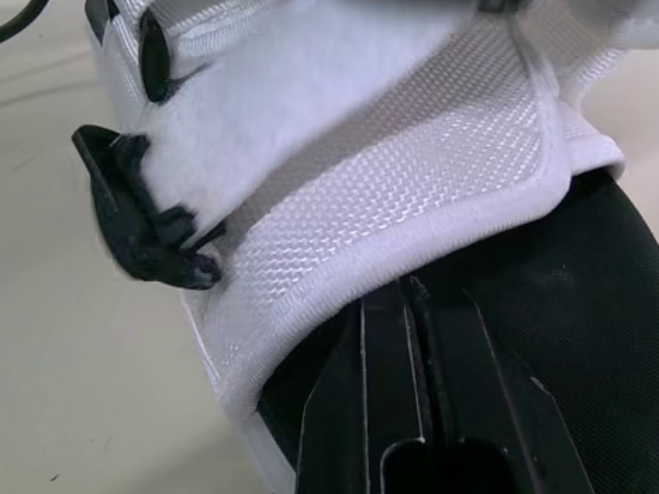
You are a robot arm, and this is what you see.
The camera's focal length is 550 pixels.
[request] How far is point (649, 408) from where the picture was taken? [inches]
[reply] Approx. 3.5 in.
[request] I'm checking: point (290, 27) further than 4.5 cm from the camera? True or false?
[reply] True.
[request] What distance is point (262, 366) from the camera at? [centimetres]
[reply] Approx. 8.6 cm.
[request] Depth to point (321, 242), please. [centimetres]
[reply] Approx. 8.3 cm.
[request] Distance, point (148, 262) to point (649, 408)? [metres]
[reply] Approx. 0.084 m.
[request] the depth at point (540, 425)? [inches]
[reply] Approx. 2.4 in.
